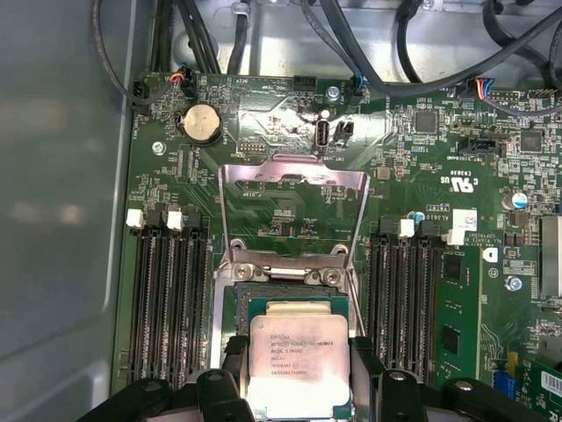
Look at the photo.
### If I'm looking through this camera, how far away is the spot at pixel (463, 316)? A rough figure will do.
0.16 m.

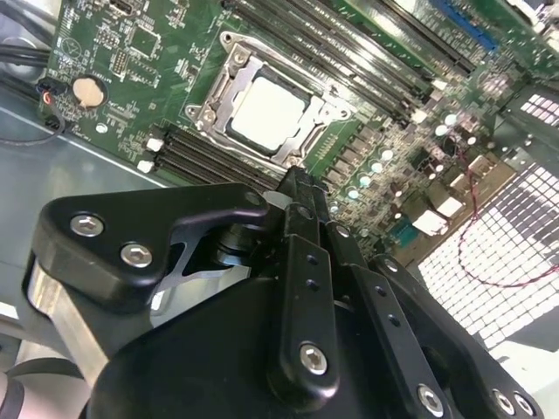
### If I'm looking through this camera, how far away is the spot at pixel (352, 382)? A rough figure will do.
0.07 m.

